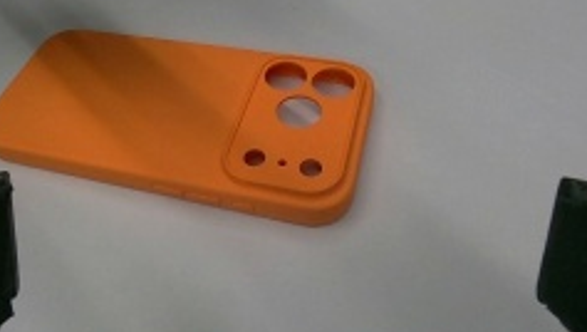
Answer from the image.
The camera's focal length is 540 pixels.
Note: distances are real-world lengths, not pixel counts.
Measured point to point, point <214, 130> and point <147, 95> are 0.04 m apart.
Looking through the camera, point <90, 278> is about 0.18 m away.
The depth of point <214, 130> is 0.20 m.
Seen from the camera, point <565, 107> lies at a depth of 0.22 m.
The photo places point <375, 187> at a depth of 0.20 m.
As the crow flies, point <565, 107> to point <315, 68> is 0.10 m.
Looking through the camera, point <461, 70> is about 0.24 m away.
